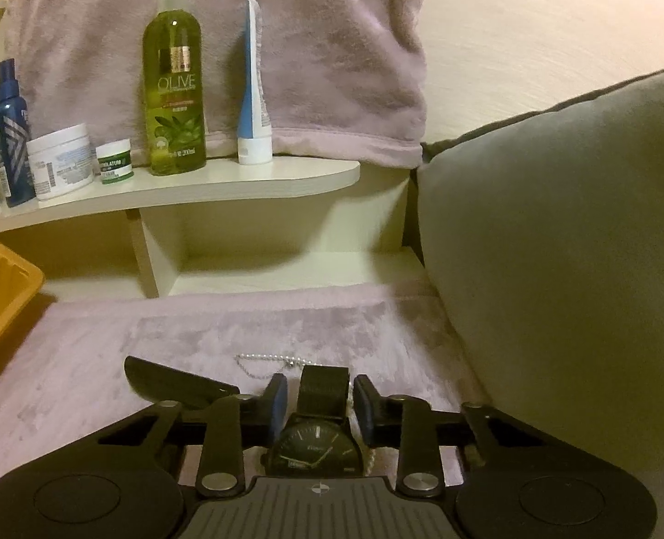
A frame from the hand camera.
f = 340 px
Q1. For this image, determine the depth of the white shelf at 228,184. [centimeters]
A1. Its depth is about 21.6 cm.

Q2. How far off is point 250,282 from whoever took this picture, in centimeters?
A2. Roughly 30.0 cm.

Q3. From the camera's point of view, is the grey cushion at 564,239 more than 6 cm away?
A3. yes

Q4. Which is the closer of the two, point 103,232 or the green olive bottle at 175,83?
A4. The green olive bottle at 175,83 is nearer the lens.

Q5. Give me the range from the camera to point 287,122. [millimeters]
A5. It's about 273 mm away.

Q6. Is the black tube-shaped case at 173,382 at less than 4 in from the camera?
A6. no

